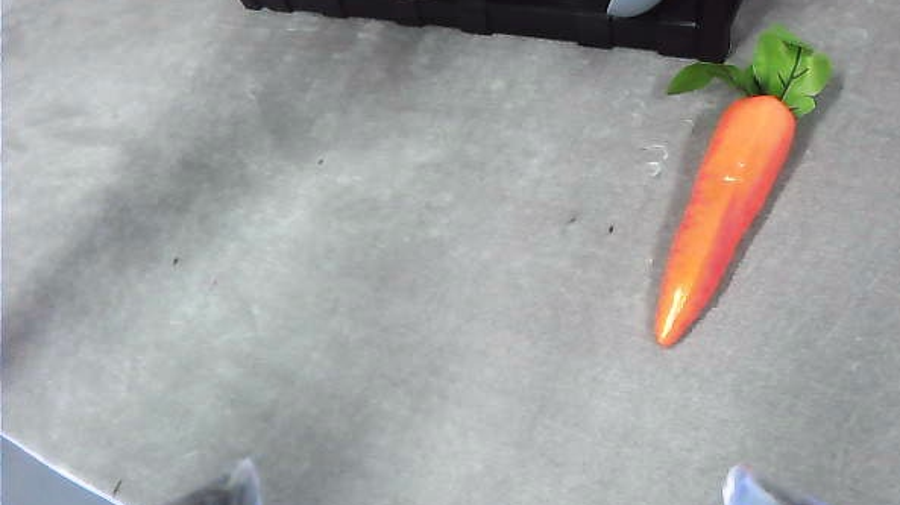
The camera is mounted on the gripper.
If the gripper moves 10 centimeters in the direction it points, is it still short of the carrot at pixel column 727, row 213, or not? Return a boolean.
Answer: true
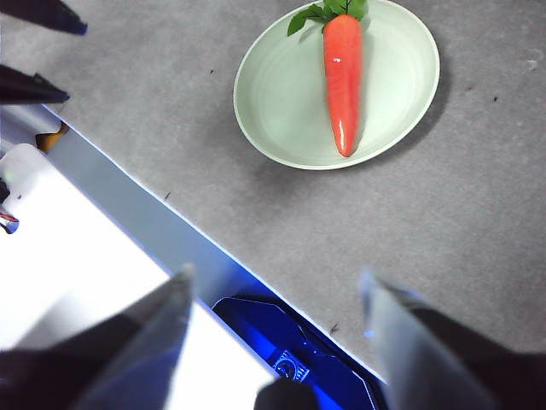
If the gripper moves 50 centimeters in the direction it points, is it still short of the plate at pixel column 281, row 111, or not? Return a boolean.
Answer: false
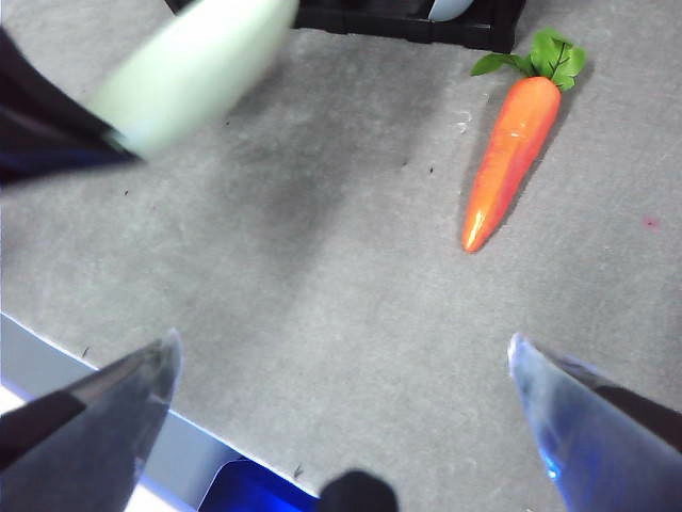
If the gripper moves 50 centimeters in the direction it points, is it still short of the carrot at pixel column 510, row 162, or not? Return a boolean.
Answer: false
